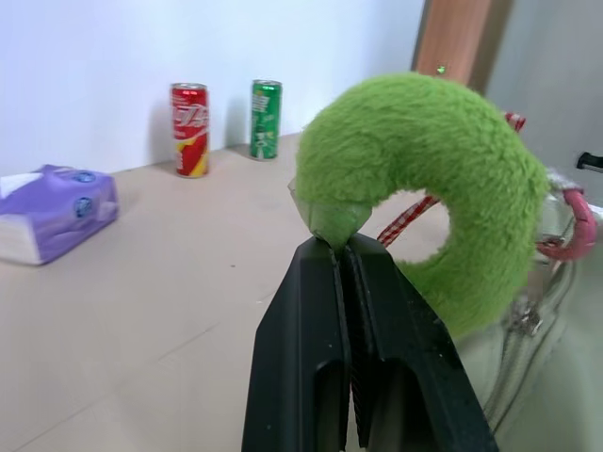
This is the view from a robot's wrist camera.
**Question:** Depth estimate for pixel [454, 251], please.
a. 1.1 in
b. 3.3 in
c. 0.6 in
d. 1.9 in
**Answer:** b. 3.3 in

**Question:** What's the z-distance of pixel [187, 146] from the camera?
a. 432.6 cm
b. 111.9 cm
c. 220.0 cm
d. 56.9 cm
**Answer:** d. 56.9 cm

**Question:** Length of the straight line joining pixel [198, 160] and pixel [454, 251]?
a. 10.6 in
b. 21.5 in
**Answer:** b. 21.5 in

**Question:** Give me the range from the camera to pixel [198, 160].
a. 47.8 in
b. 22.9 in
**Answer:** b. 22.9 in

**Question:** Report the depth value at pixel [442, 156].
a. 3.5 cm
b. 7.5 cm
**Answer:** b. 7.5 cm

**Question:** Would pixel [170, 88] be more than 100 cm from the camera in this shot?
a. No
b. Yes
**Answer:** a. No

